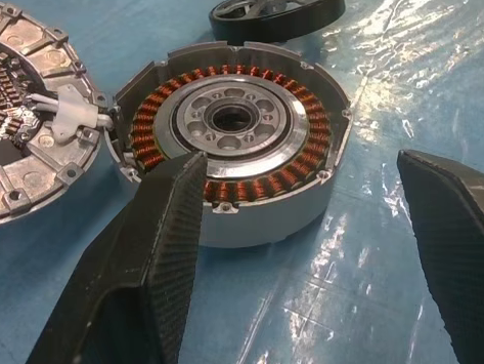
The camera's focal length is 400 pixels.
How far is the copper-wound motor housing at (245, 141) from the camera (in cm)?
16.9
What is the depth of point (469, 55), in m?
0.256
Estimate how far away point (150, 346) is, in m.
0.064
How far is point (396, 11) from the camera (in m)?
0.295
